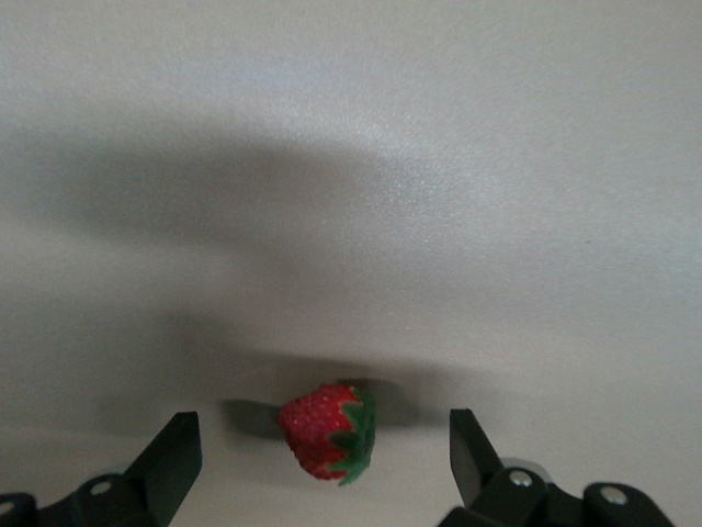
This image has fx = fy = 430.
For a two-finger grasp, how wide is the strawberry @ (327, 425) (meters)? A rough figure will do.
0.03 m
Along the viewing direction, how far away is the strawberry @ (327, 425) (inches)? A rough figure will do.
6 in
